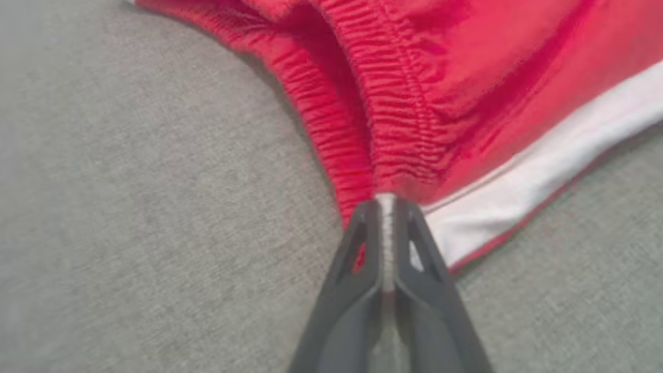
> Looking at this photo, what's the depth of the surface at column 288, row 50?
15.5 centimetres
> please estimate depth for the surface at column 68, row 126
16.1 centimetres
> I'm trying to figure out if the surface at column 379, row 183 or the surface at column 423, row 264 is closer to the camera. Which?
The surface at column 423, row 264
